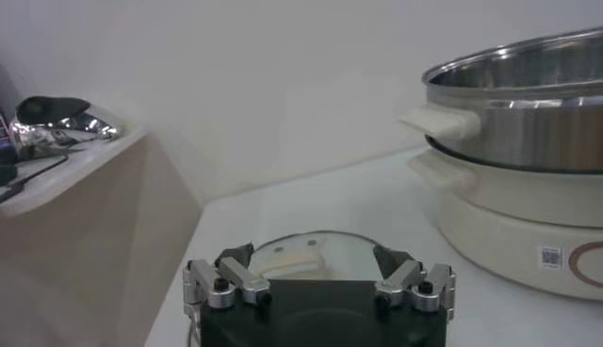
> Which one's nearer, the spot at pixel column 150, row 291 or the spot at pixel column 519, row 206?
The spot at pixel column 519, row 206.
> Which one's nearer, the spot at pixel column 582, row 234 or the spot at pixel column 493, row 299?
The spot at pixel column 582, row 234.
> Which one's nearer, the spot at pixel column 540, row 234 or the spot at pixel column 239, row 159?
The spot at pixel column 540, row 234.
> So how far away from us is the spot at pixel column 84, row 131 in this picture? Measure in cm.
Approx. 59.1 cm.
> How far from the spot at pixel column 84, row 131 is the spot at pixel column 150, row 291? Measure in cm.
Approx. 47.1 cm.
